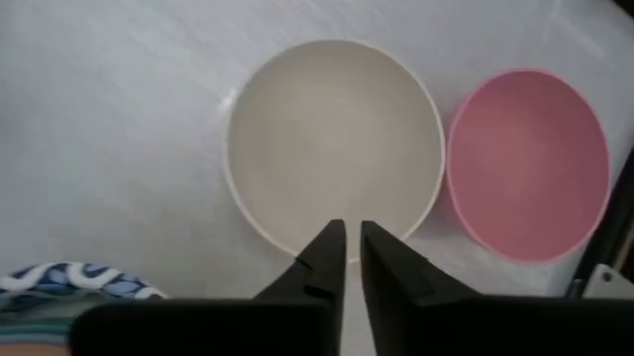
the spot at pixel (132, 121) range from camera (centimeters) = 27.8
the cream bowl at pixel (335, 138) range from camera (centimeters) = 29.0
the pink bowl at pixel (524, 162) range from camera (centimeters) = 30.1
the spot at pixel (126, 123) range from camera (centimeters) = 27.7
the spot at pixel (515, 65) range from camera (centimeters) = 35.8
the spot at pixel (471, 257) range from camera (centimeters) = 31.6
